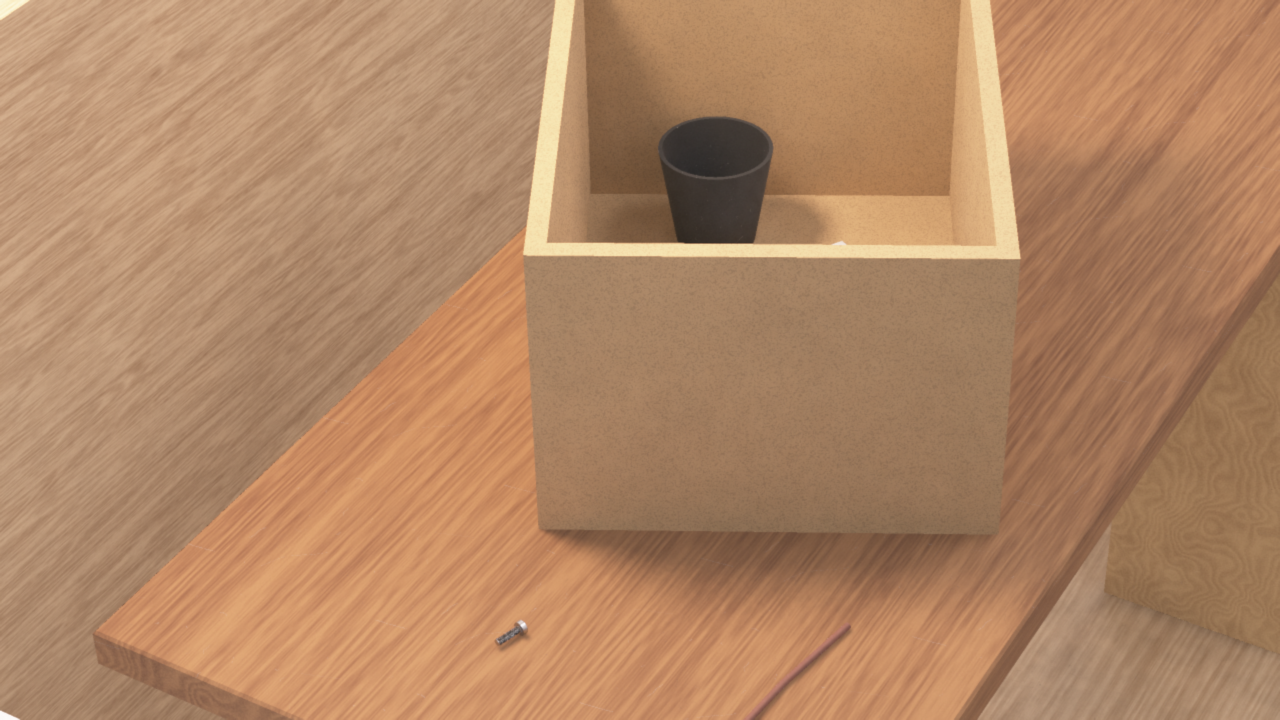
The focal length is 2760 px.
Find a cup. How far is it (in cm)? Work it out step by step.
Location: (715, 178)
Endpoints: (664, 180), (766, 180)
Apparent span = 766 - 664 = 102 px
Actual span: about 7.4 cm
Depth = focal length * actual span / apparent span = 2760 * 7.4 / 102 = 200.2 cm
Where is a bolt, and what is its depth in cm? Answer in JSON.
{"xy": [513, 632], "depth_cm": 171.9}
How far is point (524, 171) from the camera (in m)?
2.496
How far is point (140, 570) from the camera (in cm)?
214.0
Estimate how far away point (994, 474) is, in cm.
176.2
